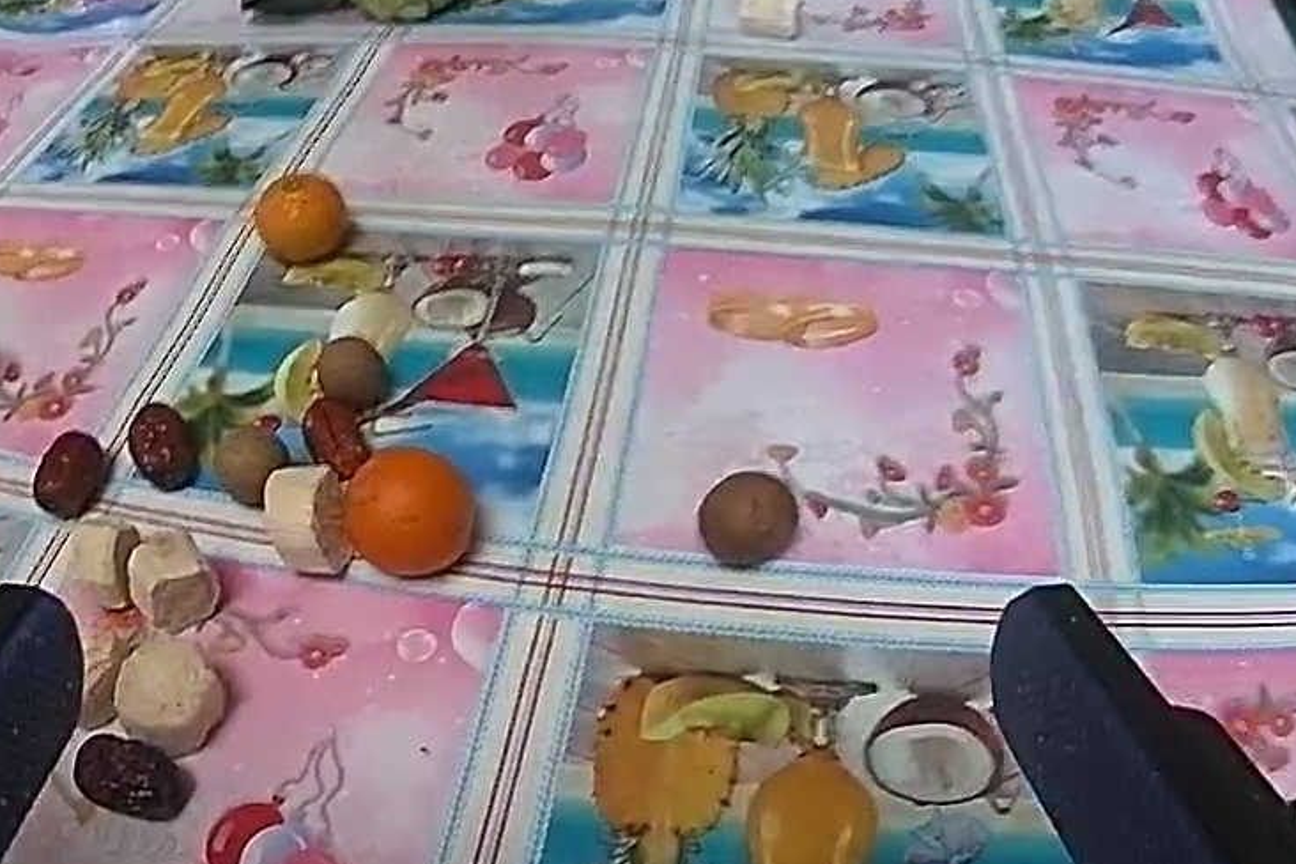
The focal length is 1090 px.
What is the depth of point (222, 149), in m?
0.454
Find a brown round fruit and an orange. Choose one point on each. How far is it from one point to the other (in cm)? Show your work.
Brown round fruit: at (751, 512), depth ≈ 26.4 cm
Orange: at (408, 503), depth ≈ 26.2 cm
Gap in the image plane ≈ 8.5 cm
Depth gap = 26.4 - 26.2 = 0.2 cm
Total distance = sqrt(gap in the image plane^2 + depth gap^2) = sqrt(8.5^2 + 0.2^2) = 8.5 cm
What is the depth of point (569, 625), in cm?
26.2
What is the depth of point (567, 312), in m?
0.354
